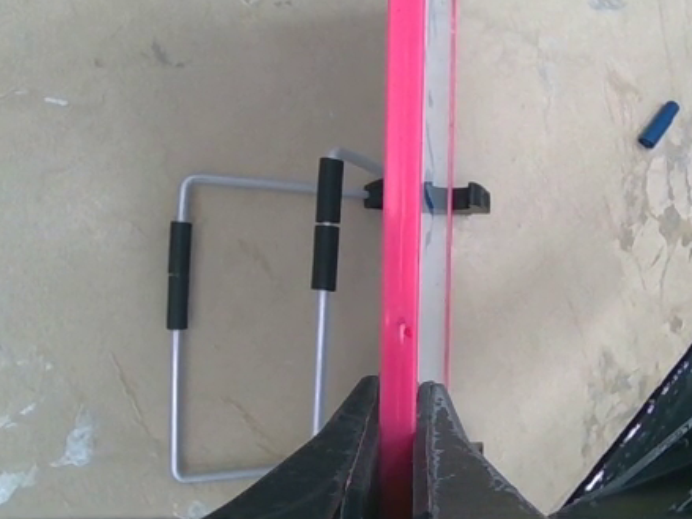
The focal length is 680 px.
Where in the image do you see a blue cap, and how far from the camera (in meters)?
(658, 122), 0.462 meters

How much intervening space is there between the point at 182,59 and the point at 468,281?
0.657 feet

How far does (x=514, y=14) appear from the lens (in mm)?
422

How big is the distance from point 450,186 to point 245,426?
177 mm

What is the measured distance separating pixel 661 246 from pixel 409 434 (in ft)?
1.39

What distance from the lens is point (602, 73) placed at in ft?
1.47

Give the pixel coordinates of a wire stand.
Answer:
(249, 325)

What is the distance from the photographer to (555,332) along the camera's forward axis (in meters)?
0.43

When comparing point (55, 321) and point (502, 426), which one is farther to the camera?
point (502, 426)

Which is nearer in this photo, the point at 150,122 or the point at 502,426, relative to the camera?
the point at 150,122

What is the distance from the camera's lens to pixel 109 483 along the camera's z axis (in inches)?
13.26

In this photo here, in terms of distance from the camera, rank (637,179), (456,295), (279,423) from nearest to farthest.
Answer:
(279,423)
(456,295)
(637,179)

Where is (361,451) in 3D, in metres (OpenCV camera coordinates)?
(0.003, 0.029, 0.100)

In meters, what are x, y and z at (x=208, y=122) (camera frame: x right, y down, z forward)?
(-0.067, -0.068, 0.354)

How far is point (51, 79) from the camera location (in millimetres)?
329

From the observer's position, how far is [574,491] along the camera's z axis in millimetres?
440

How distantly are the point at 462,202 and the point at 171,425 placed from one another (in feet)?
0.66

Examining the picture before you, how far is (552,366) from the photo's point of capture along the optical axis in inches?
17.05

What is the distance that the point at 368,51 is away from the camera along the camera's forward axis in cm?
38.6
